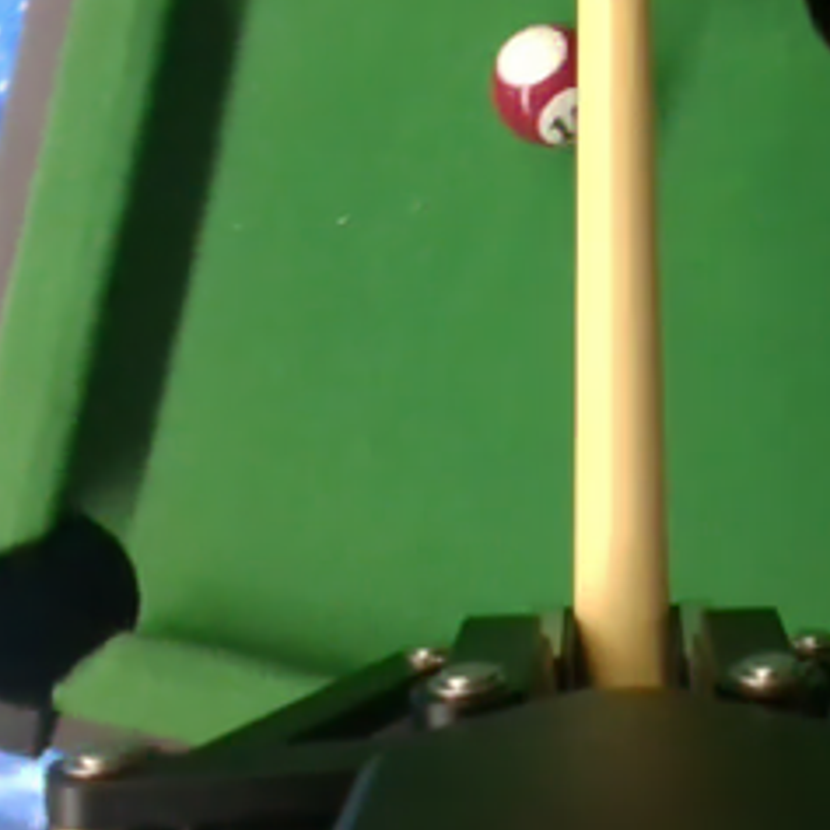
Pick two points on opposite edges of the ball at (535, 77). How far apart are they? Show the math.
Real size ≈ 2.3 cm
Edges: (535, 26), (535, 141)
Apparent size = 141 − 26 = 115 px
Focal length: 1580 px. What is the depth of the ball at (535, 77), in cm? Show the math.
Distance from the camera = focal length × real size / apparent size = 1580 × 2.3 / 115 = 31.6 cm
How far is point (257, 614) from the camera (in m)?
0.35
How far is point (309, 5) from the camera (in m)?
0.33
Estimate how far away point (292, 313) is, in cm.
34.1
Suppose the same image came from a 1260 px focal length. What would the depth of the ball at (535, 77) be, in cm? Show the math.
Distance from the camera = focal length × real size / apparent size = 1260 × 2.3 / 115 = 25.2 cm
